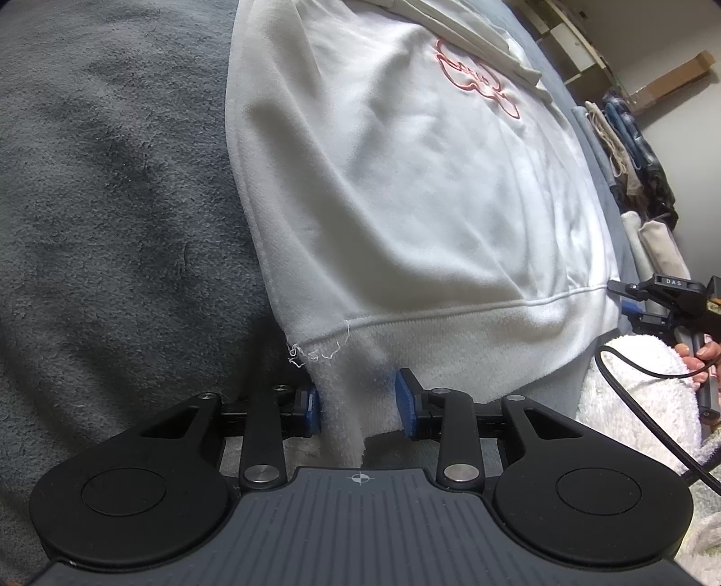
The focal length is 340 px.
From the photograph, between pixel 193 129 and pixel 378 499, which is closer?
pixel 378 499

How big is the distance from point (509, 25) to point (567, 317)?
779 mm

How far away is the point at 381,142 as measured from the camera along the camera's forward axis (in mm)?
176

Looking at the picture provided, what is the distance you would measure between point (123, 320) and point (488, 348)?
0.185 metres

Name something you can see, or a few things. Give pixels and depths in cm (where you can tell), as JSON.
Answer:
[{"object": "black cable", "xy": [635, 408]}, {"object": "grey fleece blanket", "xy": [112, 203], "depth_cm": 10.2}, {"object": "fluffy white cloth", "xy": [664, 405]}, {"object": "red outline logo", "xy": [477, 81], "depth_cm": 27.7}, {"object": "white sweatshirt", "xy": [428, 189], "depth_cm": 18.6}, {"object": "beige garment", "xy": [455, 27], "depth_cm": 27.8}]

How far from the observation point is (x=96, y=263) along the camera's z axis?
0.095 metres

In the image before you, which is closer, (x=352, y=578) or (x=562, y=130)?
(x=352, y=578)

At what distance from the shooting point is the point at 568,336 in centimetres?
25.4

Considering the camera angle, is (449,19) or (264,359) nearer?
(264,359)

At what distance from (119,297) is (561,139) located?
1.775 feet

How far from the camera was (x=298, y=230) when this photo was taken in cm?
13.3

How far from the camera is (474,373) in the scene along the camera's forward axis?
7.08 inches

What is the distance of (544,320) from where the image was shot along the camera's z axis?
226 millimetres

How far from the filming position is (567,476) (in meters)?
0.052

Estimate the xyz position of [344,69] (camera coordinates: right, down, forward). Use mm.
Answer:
(-12, -142, 176)

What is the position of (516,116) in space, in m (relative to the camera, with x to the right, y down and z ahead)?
(0.170, -0.200, 0.308)

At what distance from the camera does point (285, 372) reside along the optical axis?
138 mm

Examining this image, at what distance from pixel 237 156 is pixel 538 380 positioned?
0.244 meters
